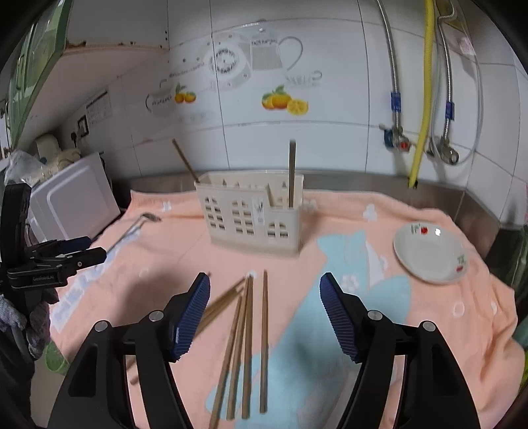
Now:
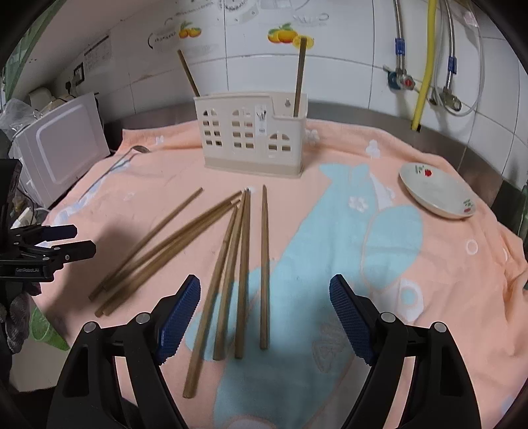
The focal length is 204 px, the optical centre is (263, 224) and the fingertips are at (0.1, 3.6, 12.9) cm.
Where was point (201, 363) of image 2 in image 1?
[218, 421]
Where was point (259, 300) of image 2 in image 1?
[259, 379]
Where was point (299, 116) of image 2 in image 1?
[294, 206]
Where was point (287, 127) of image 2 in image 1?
[284, 217]
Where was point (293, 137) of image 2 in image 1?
[289, 225]
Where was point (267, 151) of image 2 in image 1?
[266, 237]
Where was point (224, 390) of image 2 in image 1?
out of view
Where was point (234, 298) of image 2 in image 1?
[241, 377]
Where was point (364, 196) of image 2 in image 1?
[357, 272]
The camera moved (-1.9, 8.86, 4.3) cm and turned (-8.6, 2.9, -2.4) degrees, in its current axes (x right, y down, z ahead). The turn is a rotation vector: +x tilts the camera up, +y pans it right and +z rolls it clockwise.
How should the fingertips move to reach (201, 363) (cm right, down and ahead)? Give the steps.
Match in image 1: (218, 421)
Lens distortion: too large to triangulate
Estimated depth ≈ 13.5 cm
Right of the camera ≈ -5.2 cm
Down from the camera ≈ 11.6 cm
From the fingertips = (right, down, depth) - fingertips = (-5.2, 11.6, 13.5) - (0.1, 3.6, 12.9) = (-5.3, 8.0, 0.6) cm
Would the fingertips close on that exact spot? no
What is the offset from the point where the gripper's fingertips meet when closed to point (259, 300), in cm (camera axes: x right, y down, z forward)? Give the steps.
Match in image 1: (259, 379)
Lens distortion: too large to triangulate
Estimated depth ≈ 18.2 cm
Right of the camera ≈ -0.4 cm
Down from the camera ≈ 7.1 cm
From the fingertips = (right, down, depth) - fingertips = (-0.4, 7.1, 18.2) - (0.1, 3.6, 12.9) = (-0.5, 3.5, 5.3) cm
Would the fingertips close on that exact spot? no
